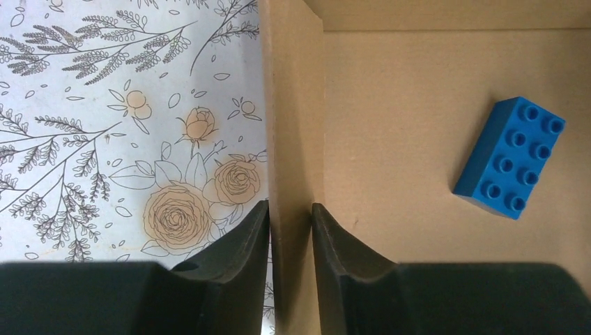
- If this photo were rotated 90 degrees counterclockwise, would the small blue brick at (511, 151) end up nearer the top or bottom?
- Top.
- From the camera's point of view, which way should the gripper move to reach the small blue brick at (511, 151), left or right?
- Right.
